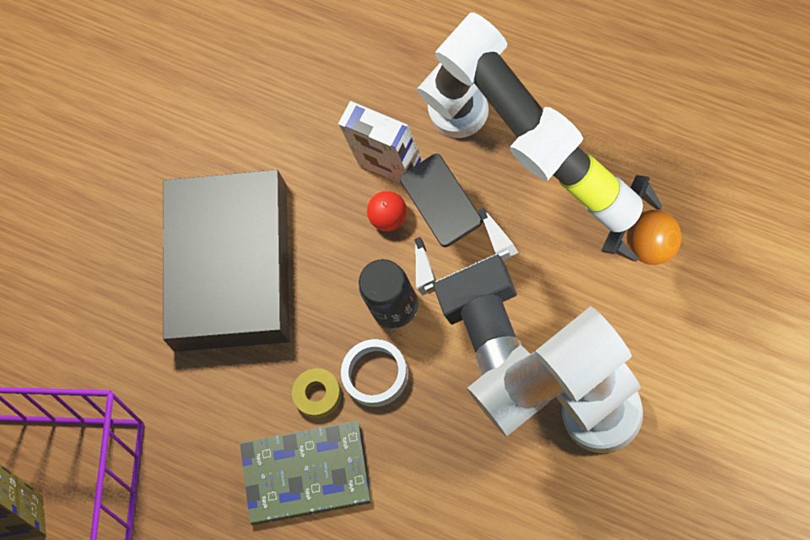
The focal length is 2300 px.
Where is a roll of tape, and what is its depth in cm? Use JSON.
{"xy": [307, 384], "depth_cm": 342.7}
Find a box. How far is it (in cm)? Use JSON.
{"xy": [379, 142], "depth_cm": 337.0}
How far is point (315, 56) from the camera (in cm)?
362.0
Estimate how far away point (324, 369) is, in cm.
343.0
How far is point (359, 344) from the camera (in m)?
3.428
